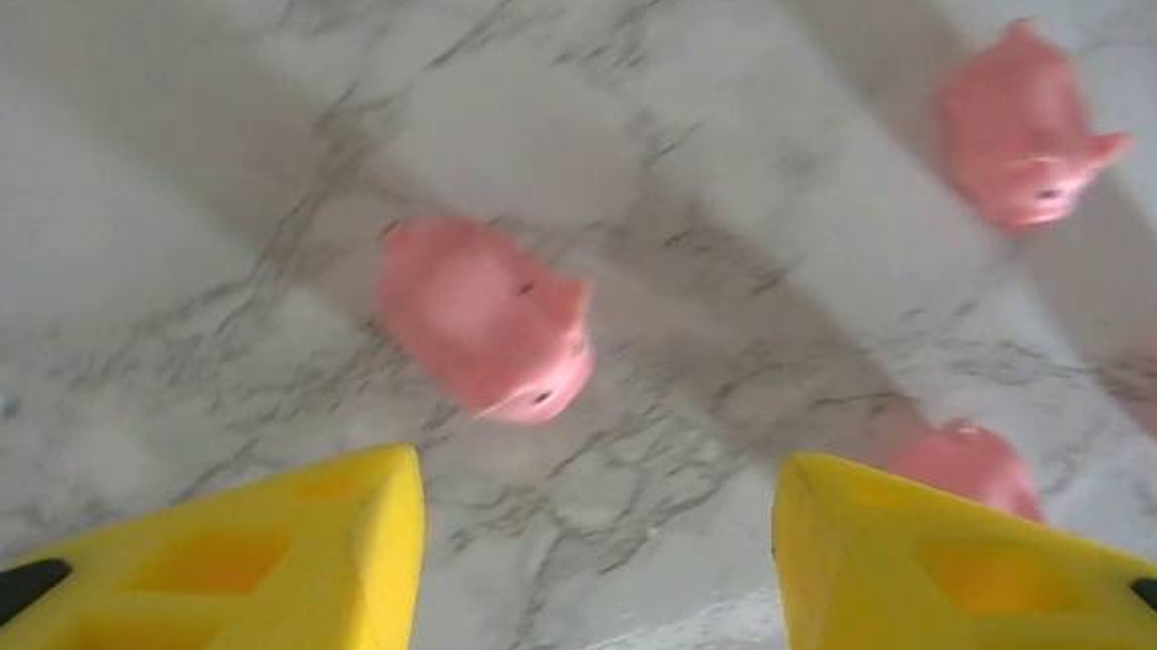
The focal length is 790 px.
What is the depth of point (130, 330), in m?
0.149
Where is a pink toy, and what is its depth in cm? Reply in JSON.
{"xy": [1026, 152], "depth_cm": 18.3}
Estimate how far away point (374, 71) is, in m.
0.168
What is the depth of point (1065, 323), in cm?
20.8
